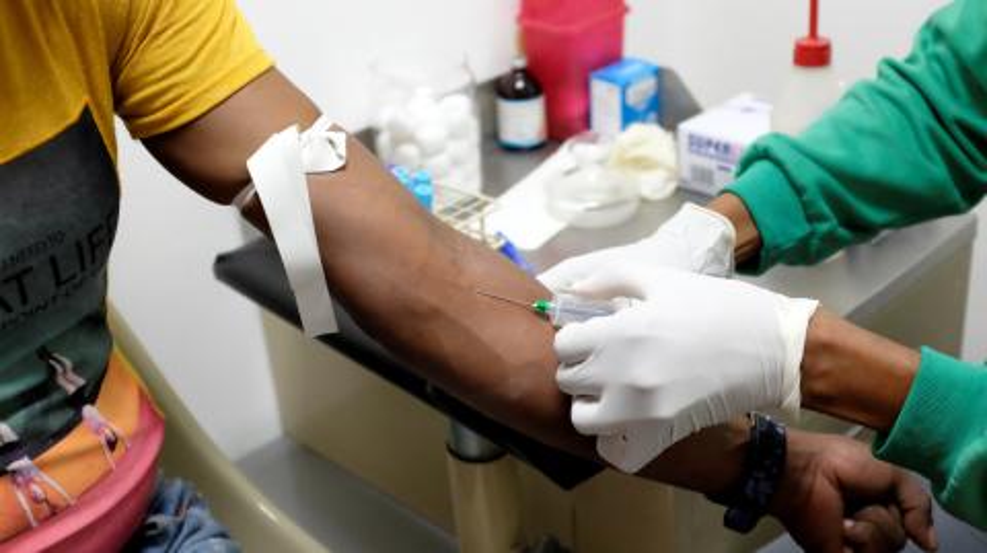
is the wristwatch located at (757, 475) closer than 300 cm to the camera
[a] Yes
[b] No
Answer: [a] Yes
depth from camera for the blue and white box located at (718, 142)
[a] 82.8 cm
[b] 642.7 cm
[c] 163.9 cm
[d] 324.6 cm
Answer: [c] 163.9 cm
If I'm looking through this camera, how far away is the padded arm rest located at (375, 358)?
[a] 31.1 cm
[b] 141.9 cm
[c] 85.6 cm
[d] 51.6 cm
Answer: [b] 141.9 cm
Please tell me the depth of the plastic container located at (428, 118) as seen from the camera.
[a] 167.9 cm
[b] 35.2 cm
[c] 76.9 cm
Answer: [a] 167.9 cm
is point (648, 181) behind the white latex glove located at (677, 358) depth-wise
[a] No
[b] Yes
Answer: [b] Yes
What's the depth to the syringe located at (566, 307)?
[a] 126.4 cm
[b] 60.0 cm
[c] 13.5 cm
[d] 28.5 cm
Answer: [a] 126.4 cm
